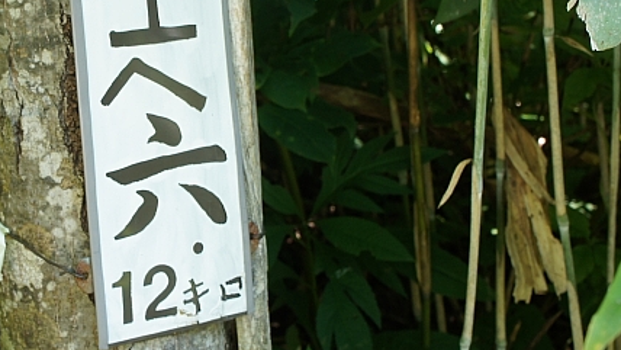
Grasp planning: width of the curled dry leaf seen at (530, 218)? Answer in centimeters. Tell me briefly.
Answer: The curled dry leaf seen at (530, 218) is roughly 3.3cm across.
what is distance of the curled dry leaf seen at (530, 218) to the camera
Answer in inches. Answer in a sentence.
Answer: The curled dry leaf seen at (530, 218) appears at a camera distance of 41.2in.
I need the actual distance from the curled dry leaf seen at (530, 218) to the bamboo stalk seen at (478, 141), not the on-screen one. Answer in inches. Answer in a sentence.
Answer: The bamboo stalk seen at (478, 141) lies at a distance from the curled dry leaf seen at (530, 218) of about 8.1in.
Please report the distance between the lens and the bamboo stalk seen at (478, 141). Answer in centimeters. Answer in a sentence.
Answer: From the viewpoint of this photo, the bamboo stalk seen at (478, 141) is 87.1cm away.
